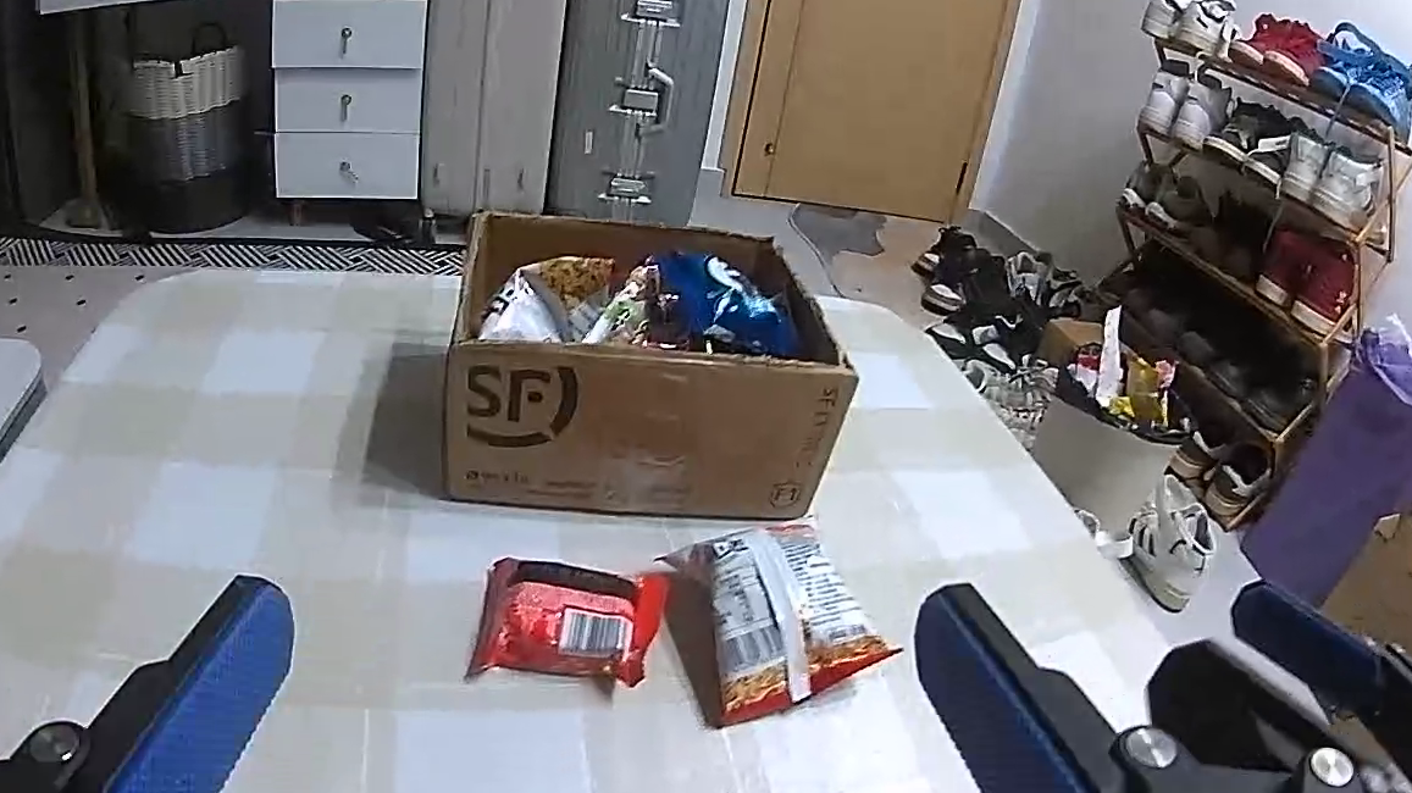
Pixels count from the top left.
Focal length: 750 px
The breadth of the cardboard box at (x=540, y=425) is about 22.0cm.
From the viewpoint of this photo, the cardboard box at (x=540, y=425) is 39.7cm away.
From where the picture was taken, the red snack packet at (x=553, y=617) is about 34.0cm away.
